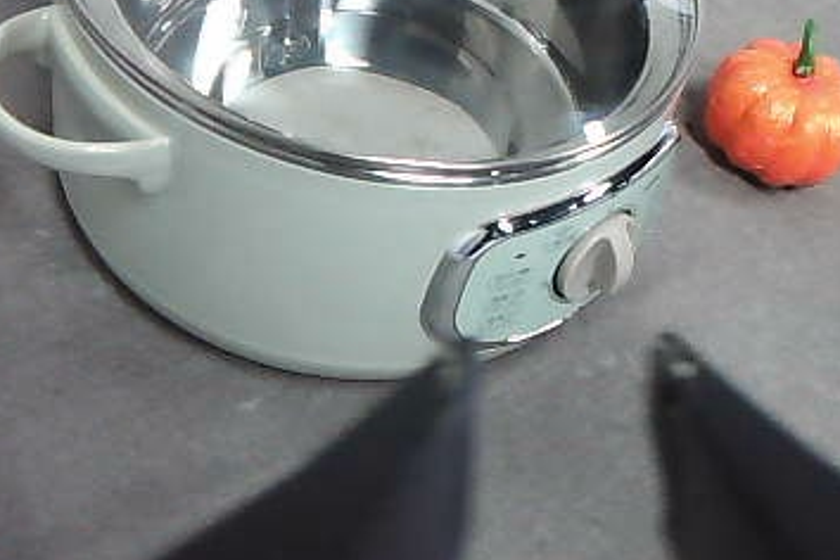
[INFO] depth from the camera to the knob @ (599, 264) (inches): 15.8
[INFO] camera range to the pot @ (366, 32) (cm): 53.4
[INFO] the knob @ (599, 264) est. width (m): 0.035
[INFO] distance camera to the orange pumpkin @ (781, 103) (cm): 54.6
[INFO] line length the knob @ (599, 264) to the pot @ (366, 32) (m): 0.202
